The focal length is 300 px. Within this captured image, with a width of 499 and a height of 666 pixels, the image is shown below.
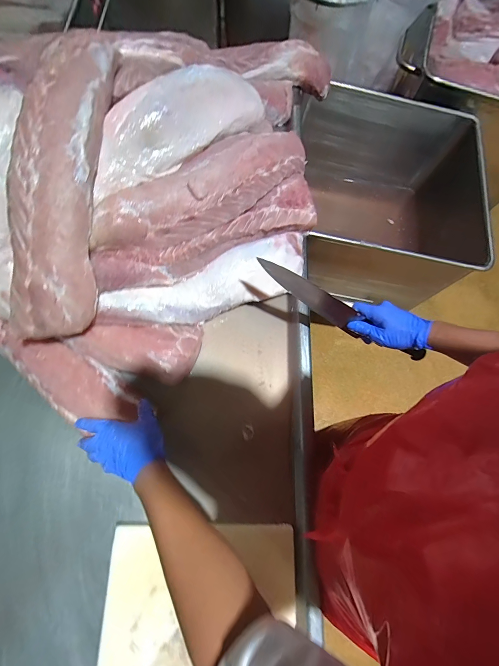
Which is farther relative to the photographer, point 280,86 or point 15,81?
point 280,86

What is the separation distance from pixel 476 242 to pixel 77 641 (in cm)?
175.4

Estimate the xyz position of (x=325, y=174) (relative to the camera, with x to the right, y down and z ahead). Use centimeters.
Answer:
(36.3, -75.3, 147.9)

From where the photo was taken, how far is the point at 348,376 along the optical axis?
1.516m

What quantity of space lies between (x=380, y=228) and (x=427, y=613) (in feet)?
4.881

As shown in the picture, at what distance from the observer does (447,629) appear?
0.144 meters

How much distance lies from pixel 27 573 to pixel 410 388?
1.489 m

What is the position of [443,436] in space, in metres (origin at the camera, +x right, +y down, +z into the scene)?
(0.149, 0.080, 0.230)

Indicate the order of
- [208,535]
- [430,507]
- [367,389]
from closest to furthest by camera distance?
[430,507] → [208,535] → [367,389]

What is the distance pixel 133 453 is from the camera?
419 millimetres

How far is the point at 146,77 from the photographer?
1.888ft

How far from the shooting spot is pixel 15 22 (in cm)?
139.4

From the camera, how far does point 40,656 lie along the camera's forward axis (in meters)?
0.462

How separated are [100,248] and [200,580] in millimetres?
503

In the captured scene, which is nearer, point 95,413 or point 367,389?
point 95,413

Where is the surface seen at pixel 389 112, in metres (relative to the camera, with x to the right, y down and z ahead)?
(0.521, -0.821, 1.168)

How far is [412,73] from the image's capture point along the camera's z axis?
1250 millimetres

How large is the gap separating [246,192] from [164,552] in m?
0.588

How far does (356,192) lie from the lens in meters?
1.533

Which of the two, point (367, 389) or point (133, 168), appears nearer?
point (133, 168)

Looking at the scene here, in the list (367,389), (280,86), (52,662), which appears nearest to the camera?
(52,662)

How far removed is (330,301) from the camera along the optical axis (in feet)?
1.775

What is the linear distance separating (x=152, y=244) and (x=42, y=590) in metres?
0.617
